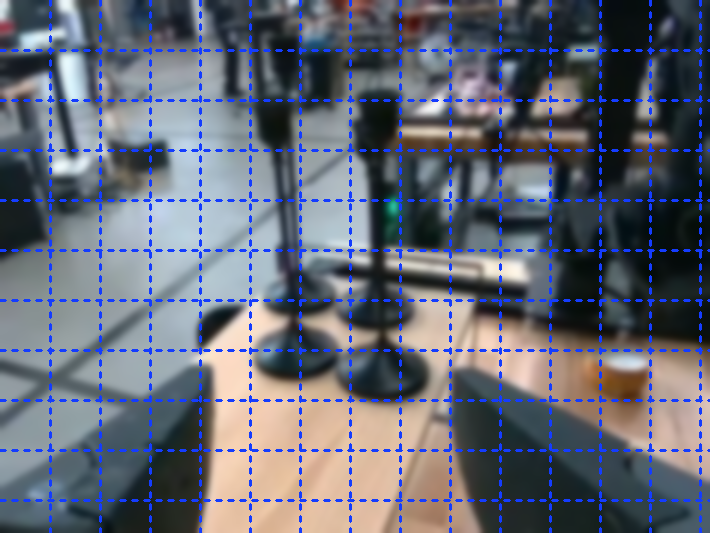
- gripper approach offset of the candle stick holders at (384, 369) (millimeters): 312
